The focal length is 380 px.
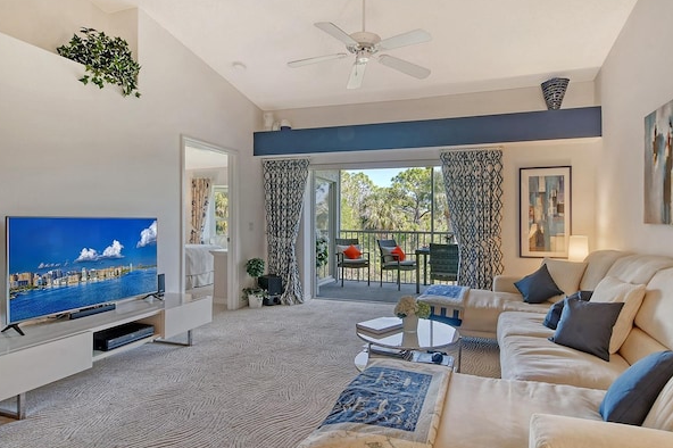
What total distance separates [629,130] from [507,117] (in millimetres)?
1375

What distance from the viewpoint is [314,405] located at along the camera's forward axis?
8.36ft

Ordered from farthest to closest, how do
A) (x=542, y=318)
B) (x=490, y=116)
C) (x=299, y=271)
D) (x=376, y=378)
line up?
(x=299, y=271)
(x=490, y=116)
(x=542, y=318)
(x=376, y=378)

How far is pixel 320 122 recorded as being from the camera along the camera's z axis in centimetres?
553

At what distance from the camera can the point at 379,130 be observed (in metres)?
5.05

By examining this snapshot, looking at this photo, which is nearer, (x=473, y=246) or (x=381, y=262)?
(x=473, y=246)

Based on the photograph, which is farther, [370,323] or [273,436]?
[370,323]

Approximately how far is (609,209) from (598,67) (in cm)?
157

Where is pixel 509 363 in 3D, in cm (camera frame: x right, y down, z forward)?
(103, 83, 224)

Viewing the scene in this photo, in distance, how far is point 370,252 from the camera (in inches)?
299

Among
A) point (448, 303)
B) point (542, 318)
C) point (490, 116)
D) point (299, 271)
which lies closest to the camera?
point (542, 318)

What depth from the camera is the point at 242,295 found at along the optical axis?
5.36 metres

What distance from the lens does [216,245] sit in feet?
26.7

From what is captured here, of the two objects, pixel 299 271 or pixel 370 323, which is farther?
pixel 299 271

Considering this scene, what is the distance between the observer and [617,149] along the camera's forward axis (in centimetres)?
368

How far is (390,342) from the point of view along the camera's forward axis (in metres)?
2.58

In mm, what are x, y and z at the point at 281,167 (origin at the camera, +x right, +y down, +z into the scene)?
(-803, -823, 5640)

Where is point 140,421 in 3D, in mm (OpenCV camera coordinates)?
(-1194, 1203, 2368)

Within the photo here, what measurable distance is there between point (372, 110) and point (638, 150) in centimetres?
307

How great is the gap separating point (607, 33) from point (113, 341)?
16.6 feet

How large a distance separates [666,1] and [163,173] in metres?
4.45

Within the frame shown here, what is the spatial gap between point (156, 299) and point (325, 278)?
3858 mm

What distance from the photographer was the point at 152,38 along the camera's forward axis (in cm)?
388
